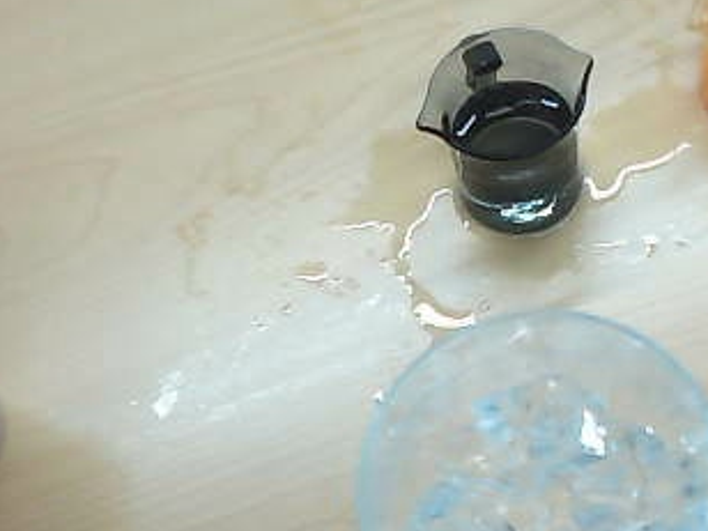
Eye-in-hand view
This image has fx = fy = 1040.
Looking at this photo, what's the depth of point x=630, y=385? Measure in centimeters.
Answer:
38.0 centimeters.
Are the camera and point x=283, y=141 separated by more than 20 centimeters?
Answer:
Yes.
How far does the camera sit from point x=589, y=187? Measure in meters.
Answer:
0.428 meters.
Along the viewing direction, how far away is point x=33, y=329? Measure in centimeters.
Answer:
45.4 centimeters.
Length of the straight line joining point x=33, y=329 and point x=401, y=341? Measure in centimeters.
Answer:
15.5 centimeters.
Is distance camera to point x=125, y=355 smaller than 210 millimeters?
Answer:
No.
